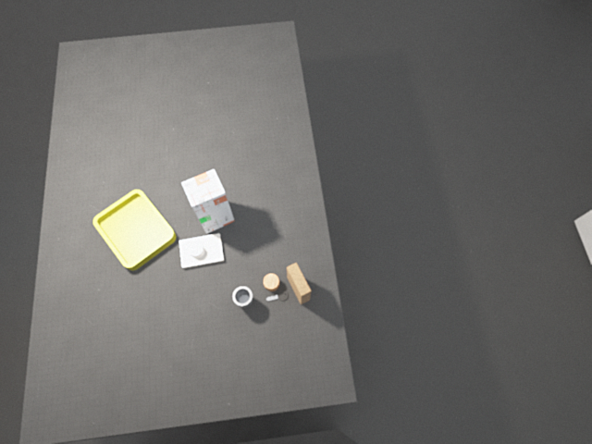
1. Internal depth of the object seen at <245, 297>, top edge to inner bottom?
about 51 mm
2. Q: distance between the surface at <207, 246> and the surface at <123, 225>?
about 235 mm
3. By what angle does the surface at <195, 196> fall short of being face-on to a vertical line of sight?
about 0°
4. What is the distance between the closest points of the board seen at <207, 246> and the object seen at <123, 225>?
about 16 mm
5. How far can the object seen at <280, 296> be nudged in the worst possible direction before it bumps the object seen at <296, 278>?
about 17 mm
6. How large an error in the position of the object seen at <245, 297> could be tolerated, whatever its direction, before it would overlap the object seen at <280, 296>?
about 35 mm
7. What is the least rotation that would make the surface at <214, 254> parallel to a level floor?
about 0°
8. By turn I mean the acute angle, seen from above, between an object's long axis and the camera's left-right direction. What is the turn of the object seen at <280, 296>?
about 5°
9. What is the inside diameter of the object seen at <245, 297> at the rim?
about 37 mm
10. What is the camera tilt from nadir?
about 22°
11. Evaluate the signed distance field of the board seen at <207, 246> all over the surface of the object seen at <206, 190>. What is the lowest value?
about 11 mm
